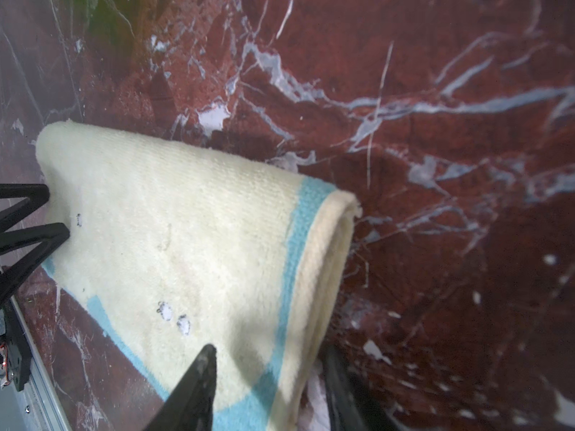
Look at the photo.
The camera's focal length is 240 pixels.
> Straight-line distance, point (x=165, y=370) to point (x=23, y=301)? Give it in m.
Approx. 0.358 m.
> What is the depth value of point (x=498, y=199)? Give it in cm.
Approx. 7.3 cm.
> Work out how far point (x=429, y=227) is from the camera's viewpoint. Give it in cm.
Approx. 8.1 cm.
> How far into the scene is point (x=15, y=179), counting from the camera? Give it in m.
Approx. 0.296 m.
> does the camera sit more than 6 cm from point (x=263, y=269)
Yep.
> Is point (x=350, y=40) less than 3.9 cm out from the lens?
Nope.
